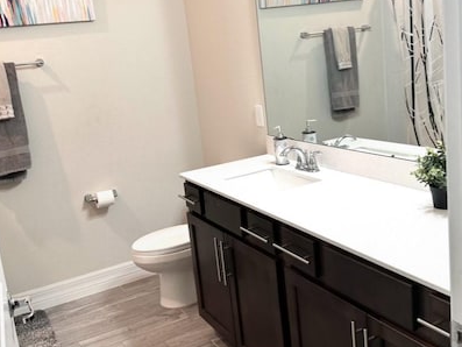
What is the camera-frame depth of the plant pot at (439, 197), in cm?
160.8
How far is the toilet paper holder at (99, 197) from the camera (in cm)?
263.1
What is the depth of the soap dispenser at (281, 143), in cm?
243.4
